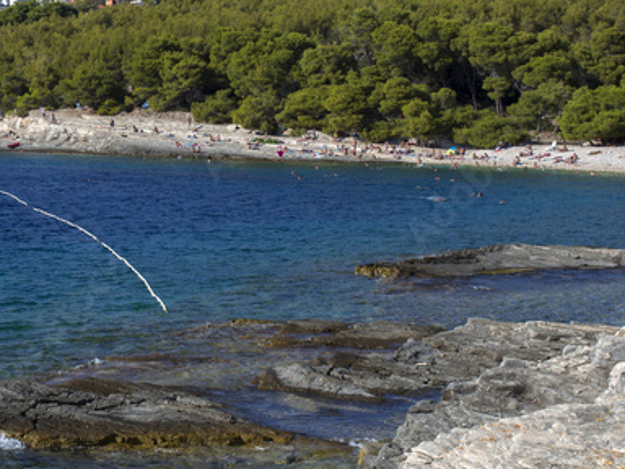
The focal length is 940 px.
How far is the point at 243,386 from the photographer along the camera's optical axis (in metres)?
15.0

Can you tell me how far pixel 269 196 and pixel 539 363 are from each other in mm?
37644

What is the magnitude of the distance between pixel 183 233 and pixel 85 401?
22167 mm

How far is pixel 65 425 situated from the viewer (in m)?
12.5

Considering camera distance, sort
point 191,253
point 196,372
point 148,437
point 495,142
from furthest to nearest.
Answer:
1. point 495,142
2. point 191,253
3. point 196,372
4. point 148,437

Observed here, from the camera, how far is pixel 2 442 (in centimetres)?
1206

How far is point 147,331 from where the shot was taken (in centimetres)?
1891

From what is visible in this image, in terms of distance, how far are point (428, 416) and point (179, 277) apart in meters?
14.5

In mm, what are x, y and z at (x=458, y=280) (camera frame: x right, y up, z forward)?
(3644, -1143, 26416)

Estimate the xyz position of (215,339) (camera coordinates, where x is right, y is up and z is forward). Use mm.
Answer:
(-1878, -1979, 18194)

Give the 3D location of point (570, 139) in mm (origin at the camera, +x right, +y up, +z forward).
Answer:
(20474, 8073, 83013)

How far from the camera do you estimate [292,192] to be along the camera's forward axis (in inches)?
2092

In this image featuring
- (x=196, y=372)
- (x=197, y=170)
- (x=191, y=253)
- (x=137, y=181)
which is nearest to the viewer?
(x=196, y=372)

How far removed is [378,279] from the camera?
2646 cm

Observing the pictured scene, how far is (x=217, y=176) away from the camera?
63.9 m

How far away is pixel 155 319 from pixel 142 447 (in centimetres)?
784

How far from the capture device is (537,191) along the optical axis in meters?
57.4

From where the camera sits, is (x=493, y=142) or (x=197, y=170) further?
(x=493, y=142)

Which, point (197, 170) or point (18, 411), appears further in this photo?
point (197, 170)

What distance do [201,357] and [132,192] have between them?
3554 centimetres

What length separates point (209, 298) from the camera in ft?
74.5

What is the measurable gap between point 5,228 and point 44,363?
19.9m
